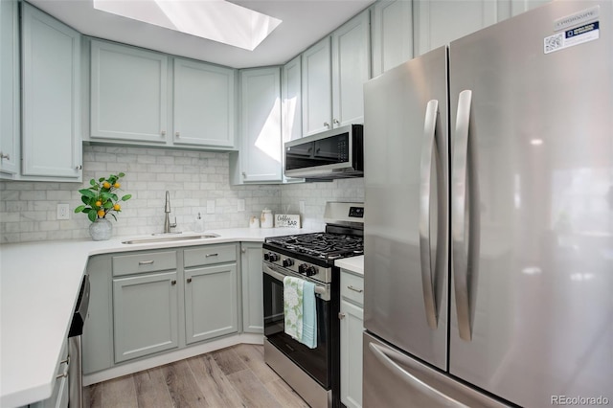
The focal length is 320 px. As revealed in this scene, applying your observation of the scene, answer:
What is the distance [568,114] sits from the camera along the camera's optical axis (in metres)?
0.79

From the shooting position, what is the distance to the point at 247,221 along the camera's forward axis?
338 centimetres

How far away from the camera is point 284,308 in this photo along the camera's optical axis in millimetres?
2084

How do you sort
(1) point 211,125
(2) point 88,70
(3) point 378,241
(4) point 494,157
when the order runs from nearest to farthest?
(4) point 494,157
(3) point 378,241
(2) point 88,70
(1) point 211,125

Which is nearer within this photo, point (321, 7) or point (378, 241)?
point (378, 241)

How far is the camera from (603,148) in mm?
739

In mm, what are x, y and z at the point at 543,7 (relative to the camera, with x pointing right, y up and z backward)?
(612, 508, -827)

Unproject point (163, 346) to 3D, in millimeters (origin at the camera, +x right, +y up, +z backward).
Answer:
(-1072, -1065, -2398)

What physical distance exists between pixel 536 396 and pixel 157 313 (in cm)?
232

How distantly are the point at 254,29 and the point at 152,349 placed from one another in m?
2.55

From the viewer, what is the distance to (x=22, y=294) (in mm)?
1133

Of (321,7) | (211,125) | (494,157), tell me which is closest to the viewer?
(494,157)

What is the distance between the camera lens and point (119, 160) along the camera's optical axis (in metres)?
2.75

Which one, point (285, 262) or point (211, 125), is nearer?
point (285, 262)

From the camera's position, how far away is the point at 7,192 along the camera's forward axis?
230cm

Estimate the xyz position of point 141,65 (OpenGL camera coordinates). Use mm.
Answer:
(-1316, 1102, -2551)

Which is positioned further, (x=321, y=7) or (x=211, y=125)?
(x=211, y=125)

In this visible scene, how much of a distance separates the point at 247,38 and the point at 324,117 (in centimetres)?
91

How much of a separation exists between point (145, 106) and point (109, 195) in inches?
29.9

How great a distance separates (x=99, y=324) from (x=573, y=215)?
8.52 ft

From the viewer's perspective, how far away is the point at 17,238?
2.35m

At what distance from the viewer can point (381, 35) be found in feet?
6.26

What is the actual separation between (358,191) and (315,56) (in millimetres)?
1099
